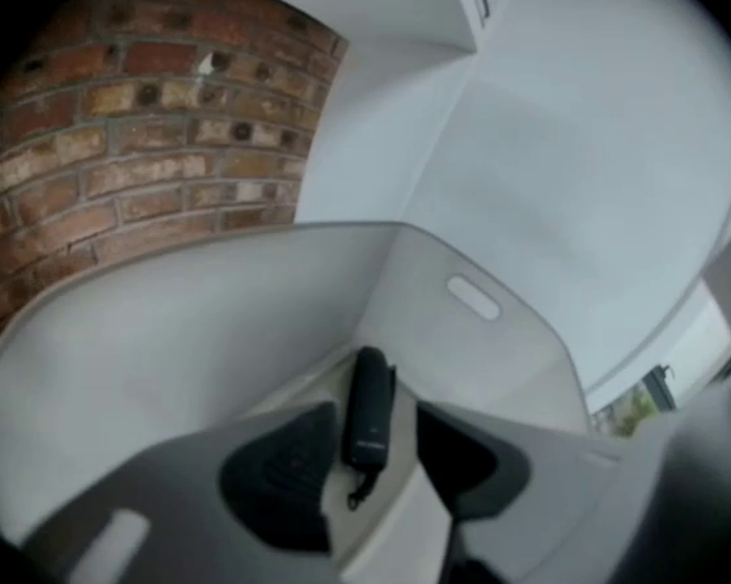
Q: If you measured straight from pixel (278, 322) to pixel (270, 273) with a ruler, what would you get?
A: 57 millimetres.
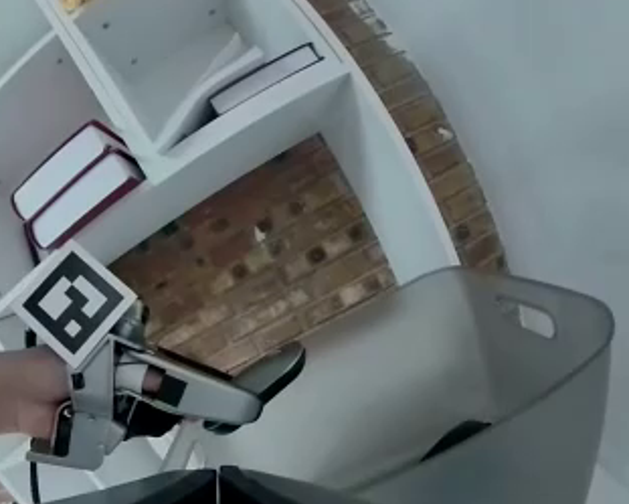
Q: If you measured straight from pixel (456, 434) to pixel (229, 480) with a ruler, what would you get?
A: 368 millimetres.
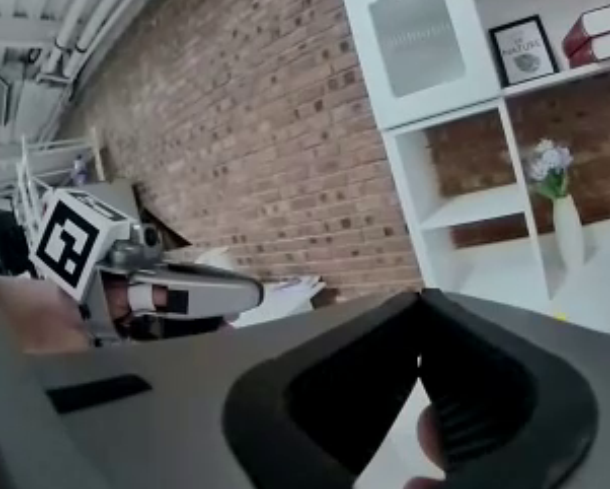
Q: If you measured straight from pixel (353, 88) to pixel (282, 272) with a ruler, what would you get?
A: 930 millimetres.
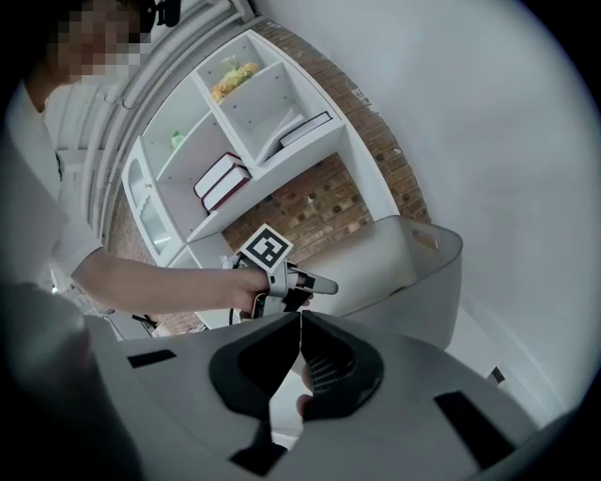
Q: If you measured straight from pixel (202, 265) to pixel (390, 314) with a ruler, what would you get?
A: 628 millimetres.
